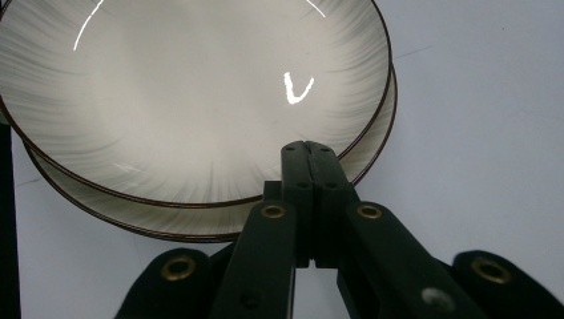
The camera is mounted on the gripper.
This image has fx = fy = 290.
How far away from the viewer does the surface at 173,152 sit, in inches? 6.2 inches
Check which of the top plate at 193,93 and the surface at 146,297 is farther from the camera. the top plate at 193,93
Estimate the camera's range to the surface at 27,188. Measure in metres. 0.148 metres
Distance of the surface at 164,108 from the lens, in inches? 6.6 inches
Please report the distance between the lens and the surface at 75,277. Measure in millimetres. 129 millimetres
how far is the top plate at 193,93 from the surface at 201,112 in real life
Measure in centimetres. 1.4 centimetres
